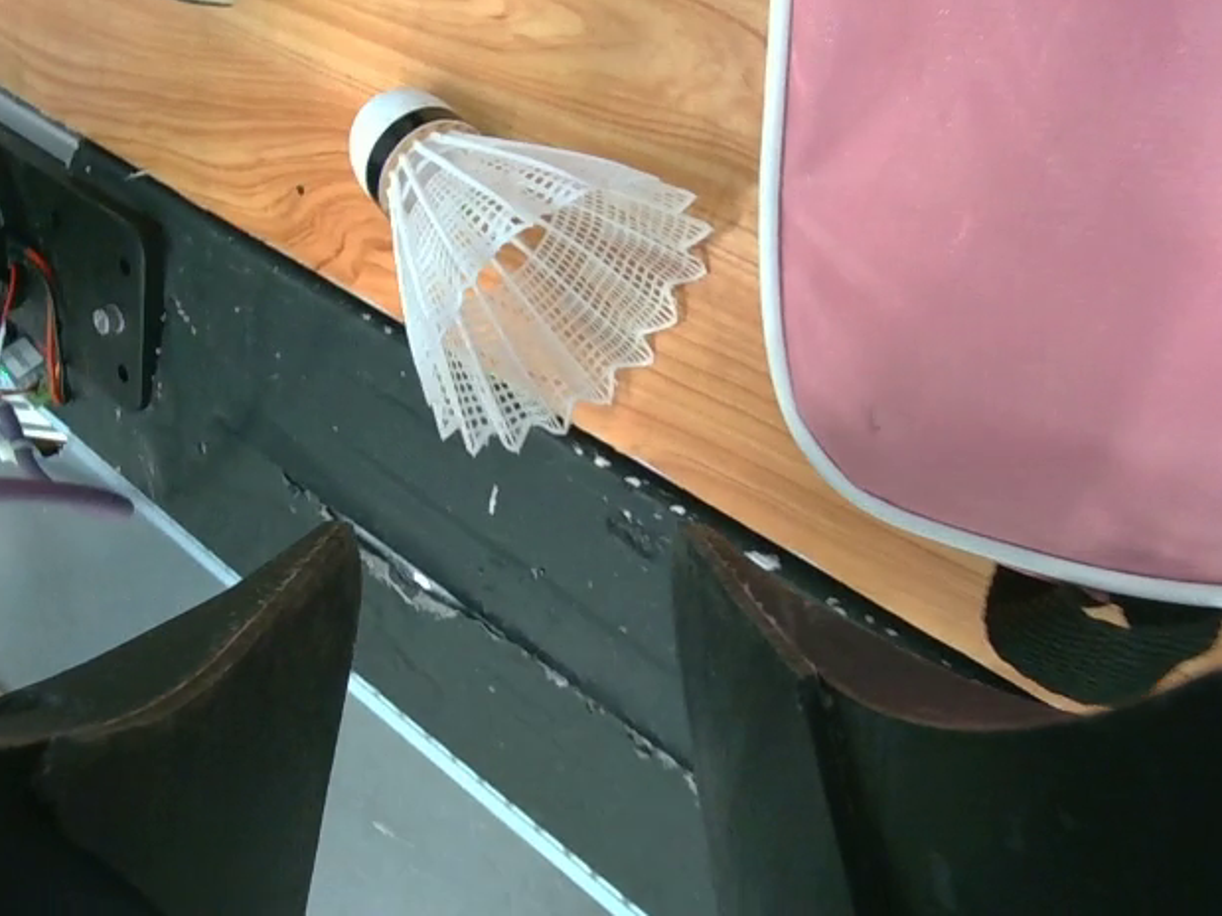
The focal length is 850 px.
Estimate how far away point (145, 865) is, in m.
0.066
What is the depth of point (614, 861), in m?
0.233
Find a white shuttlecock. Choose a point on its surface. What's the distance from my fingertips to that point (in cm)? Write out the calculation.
Where the fingertips would meet: pixel (482, 540), depth ≈ 14.9 cm
White shuttlecock: pixel (545, 235), depth ≈ 16.8 cm
Ahead = object depth - fingertip depth = 16.8 - 14.9 = 1.9 cm
Right of the fingertips ≈ 1.2 cm
Down from the fingertips ≈ -5.8 cm
Total distance = √(ahead² + right² + down²) = √(1.9² + 1.2² + (-5.8)²) = 6.2 cm
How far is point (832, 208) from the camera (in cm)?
13.1
